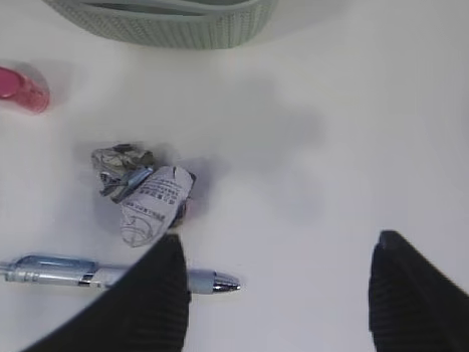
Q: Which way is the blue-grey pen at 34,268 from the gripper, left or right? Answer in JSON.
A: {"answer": "left"}
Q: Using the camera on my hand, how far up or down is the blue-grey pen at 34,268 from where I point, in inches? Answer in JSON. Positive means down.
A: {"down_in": 4.6}
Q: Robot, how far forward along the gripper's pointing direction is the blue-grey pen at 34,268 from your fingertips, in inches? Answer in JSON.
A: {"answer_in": 5.6}
